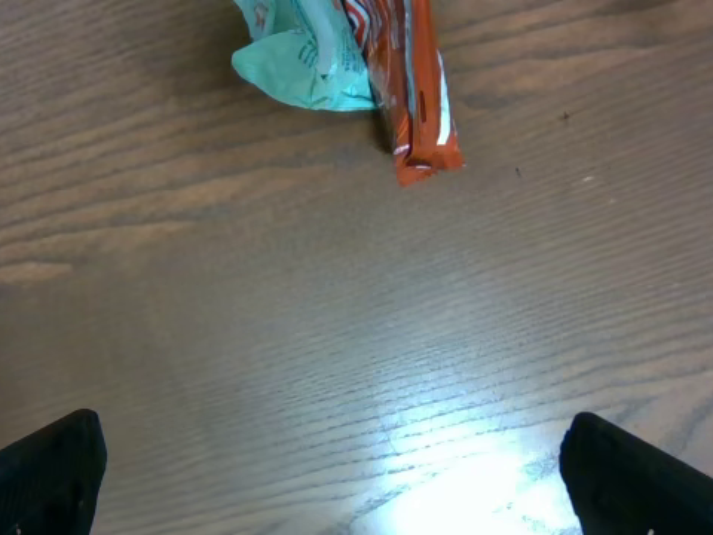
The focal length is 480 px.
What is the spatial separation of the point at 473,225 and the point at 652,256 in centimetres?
9.9

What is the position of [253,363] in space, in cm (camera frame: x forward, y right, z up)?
(27.3, -6.0, -5.5)

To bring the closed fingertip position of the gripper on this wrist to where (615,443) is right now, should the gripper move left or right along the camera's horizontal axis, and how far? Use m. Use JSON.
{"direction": "right", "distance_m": 0.050}

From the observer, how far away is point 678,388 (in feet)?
0.91

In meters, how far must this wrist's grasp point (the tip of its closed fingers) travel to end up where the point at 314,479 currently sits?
0.20

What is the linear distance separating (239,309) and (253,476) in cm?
9.8

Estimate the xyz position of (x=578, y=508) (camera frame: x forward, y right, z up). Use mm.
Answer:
(93, 42, -46)

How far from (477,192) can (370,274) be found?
0.07 meters

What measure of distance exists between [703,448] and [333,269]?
22.9 centimetres

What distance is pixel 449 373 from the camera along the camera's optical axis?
274 mm

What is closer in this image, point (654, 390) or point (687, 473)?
point (687, 473)

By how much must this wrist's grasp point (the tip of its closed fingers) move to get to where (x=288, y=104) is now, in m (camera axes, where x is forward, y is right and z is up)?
(0.146, -0.028, 0.116)

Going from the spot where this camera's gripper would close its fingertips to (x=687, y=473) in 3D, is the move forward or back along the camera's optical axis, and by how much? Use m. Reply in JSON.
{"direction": "back", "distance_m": 0.024}

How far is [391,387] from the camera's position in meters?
0.28

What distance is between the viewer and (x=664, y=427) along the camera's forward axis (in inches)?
10.93

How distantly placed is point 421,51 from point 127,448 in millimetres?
270

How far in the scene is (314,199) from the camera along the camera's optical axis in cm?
26.8

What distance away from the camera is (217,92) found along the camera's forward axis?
26.3 centimetres

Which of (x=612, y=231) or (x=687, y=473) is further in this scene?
(x=612, y=231)

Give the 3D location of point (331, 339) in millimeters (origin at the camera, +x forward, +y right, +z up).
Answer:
(272, -14, -41)

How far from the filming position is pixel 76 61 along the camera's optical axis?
0.26 meters

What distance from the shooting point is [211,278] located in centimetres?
27.0

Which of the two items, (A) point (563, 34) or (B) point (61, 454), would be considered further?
(A) point (563, 34)

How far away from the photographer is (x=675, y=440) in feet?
0.91

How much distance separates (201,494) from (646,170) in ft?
1.02
